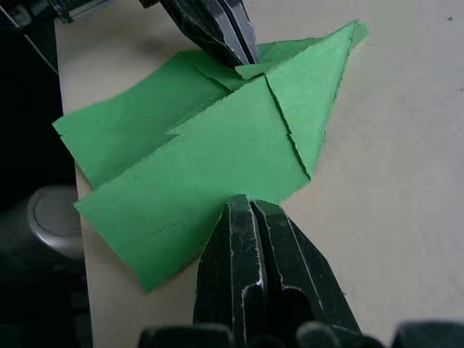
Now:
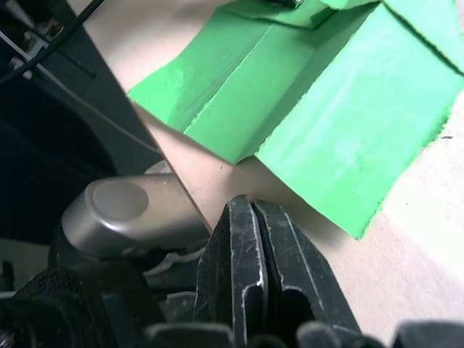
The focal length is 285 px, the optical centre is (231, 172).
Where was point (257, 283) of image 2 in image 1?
on the gripper
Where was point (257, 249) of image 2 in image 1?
on the gripper
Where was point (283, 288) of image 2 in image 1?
on the gripper
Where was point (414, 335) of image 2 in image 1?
on the gripper
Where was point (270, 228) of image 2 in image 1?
on the gripper
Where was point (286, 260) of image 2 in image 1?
on the gripper
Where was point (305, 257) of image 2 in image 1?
on the gripper
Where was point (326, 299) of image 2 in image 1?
on the gripper
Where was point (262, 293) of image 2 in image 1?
on the gripper
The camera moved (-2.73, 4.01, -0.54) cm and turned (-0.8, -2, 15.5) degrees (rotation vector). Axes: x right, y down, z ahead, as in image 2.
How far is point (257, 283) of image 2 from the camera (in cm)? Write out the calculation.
Same point in image 1: it moves with the camera, so can't triangulate
Estimated depth ≈ 5.7 cm
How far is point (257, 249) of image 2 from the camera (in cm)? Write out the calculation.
Same point in image 1: it moves with the camera, so can't triangulate
Estimated depth ≈ 6.5 cm
